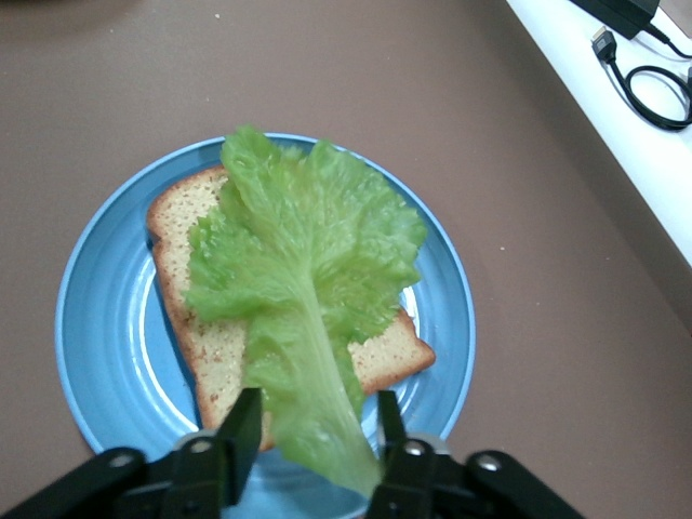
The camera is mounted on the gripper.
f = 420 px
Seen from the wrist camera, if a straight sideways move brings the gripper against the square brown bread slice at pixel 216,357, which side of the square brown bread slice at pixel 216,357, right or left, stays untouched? left
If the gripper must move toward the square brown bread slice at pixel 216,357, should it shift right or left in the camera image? left
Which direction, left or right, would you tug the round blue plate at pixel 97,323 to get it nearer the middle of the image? right
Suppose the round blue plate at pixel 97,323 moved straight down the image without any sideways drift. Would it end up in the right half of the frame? no
